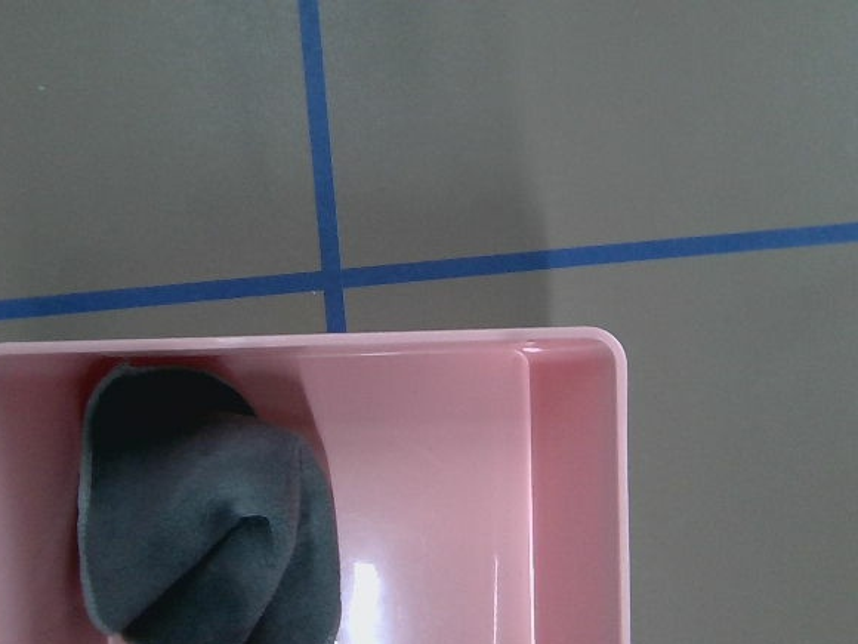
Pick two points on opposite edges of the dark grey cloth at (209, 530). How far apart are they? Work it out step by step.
True size ≈ 12.3 cm
Opposite edges: (78, 519), (336, 542)
Apparent size = √((336 - 78)² + (542 - 519)²) = 259 px
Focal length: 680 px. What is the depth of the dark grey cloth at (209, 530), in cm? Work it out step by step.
Distance from the camera = focal length · true size / apparent size = 680 · 12.3 / 259 = 32.3 cm
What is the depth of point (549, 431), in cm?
33.6
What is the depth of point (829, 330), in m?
0.367
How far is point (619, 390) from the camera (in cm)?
25.9
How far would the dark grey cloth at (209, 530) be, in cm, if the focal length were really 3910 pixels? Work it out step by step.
Distance from the camera = focal length · true size / apparent size = 3910 · 12.3 / 259 = 185.7 cm
